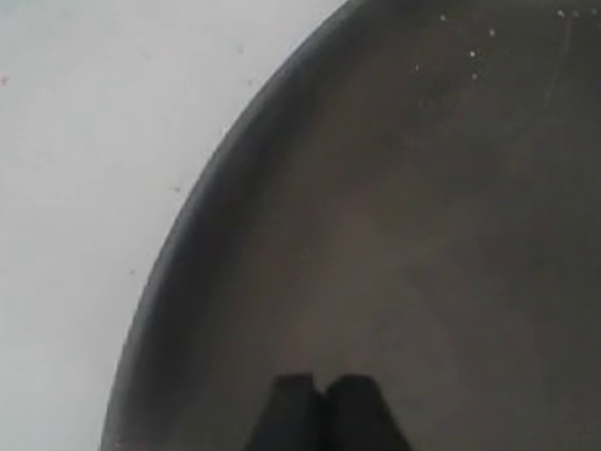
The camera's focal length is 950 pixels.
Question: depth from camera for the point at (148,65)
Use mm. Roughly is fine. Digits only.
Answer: 242

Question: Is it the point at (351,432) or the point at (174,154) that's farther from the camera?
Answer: point at (174,154)

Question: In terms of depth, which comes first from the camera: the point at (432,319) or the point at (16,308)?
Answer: point at (432,319)

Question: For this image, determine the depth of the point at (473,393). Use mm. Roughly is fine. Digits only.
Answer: 183

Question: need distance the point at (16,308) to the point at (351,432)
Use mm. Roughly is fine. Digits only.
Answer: 144

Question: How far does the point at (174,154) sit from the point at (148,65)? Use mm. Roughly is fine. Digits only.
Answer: 28

